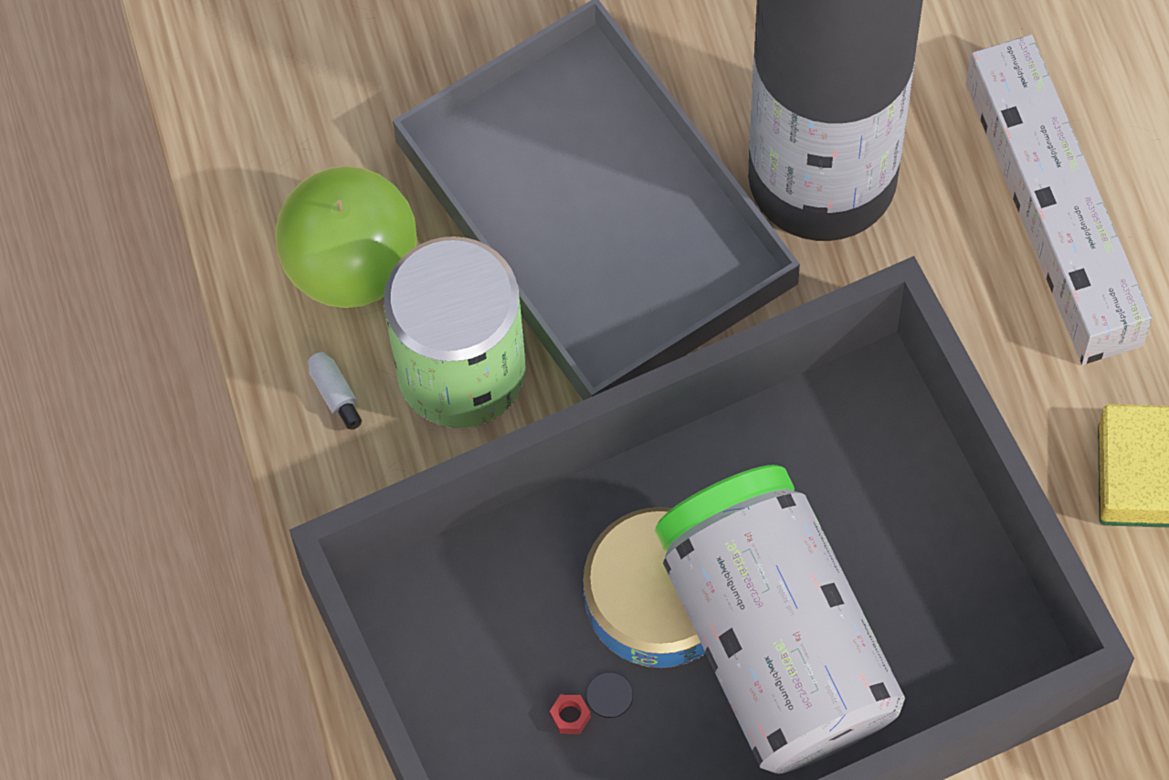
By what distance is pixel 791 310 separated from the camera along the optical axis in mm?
1995

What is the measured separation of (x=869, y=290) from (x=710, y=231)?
13.3cm

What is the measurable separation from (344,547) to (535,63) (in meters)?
0.338

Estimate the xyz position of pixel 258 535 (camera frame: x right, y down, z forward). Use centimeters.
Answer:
(-24.9, 11.1, 274.4)

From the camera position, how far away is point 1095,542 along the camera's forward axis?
6.627 ft

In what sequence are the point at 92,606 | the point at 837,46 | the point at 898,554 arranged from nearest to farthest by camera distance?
the point at 837,46, the point at 898,554, the point at 92,606

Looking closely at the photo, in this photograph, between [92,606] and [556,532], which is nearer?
[556,532]

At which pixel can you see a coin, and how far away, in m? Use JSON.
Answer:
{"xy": [609, 695], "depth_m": 1.987}

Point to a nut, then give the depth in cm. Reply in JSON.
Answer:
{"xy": [566, 702], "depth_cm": 198.1}

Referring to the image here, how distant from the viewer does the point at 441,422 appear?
80.48 inches

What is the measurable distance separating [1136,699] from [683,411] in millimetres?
298

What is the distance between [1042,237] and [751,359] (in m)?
0.192

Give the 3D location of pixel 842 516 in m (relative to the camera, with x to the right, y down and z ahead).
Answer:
(0.145, 0.071, 2.026)

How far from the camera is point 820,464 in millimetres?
2038

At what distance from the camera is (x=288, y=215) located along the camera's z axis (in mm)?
2037

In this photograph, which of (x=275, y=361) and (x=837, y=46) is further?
(x=275, y=361)

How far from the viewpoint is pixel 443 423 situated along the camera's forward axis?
2045mm

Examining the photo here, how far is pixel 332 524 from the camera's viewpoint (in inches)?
76.91

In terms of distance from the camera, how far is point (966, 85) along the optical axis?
2.125 metres
